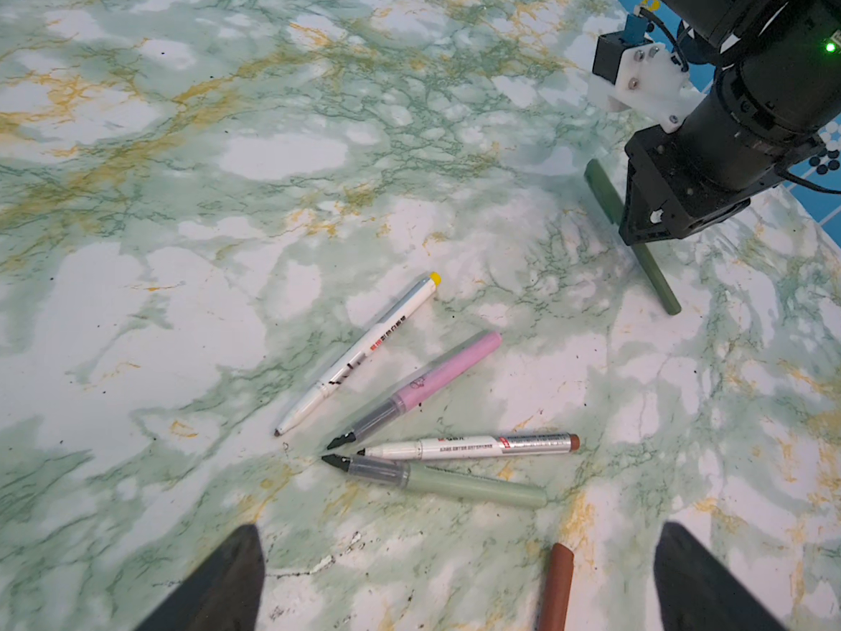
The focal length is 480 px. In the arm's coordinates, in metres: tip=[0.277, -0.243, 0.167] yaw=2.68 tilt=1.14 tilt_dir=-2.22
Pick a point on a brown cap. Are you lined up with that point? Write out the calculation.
Brown cap: pixel (554, 598)
Spot straight below the gripper: (319, 608)
Offset right in the image ≈ 0.113 m
Offset up in the image ≈ 0.006 m
Image right, in the arm's axes = (cos(yaw), sin(yaw)) = (cos(2.68), sin(2.68)) = (-0.895, 0.445)
Image up, in the arm's axes = (-sin(yaw), cos(yaw)) = (-0.445, -0.895)
Move = offset right × image right + offset up × image up = 0.113 × (-0.895, 0.445) + 0.006 × (-0.445, -0.895) = (-0.104, 0.045) m
Goal = tip + move = (0.277, -0.243) + (-0.104, 0.045) = (0.173, -0.198) m
Length of the move = √((-0.104)² + 0.045²) = 0.113 m
Lined up (within 0.02 m)? 0.113 ≥ 0.02, so no
